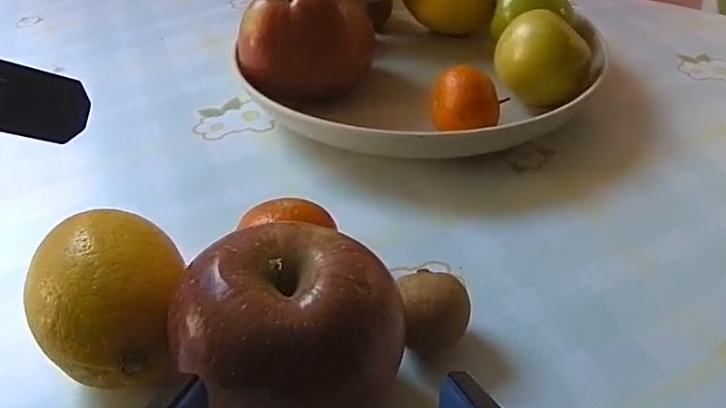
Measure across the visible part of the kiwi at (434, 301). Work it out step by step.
True size ≈ 2.5 cm
Edge pixels: (430, 271), (442, 350)
Size in the image = √((442 − 430)² + (350 − 271)²) = 80 px
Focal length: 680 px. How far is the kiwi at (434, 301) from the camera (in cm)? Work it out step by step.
Depth = focal length × true size ÷ size in the image = 680 × 2.5 ÷ 80 = 21.2 cm
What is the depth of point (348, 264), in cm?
18.0
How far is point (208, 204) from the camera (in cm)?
29.5
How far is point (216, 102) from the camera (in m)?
0.362
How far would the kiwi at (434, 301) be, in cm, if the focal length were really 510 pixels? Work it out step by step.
Depth = focal length × true size ÷ size in the image = 510 × 2.5 ÷ 80 = 15.9 cm
